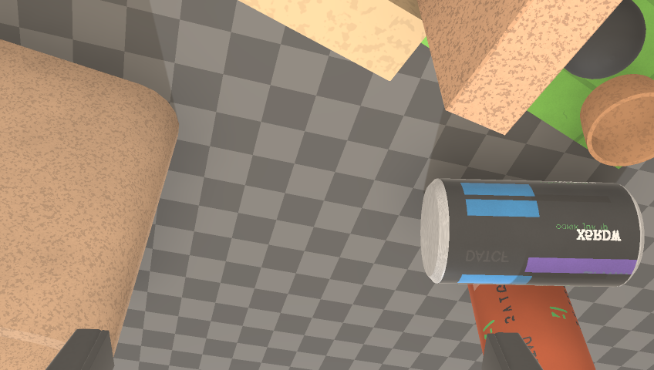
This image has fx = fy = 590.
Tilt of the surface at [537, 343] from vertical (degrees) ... 0
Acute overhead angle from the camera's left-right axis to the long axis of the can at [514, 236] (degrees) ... 2
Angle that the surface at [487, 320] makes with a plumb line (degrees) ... 0
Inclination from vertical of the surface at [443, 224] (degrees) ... 25
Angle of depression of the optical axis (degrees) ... 47
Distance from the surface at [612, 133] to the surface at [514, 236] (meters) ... 0.089
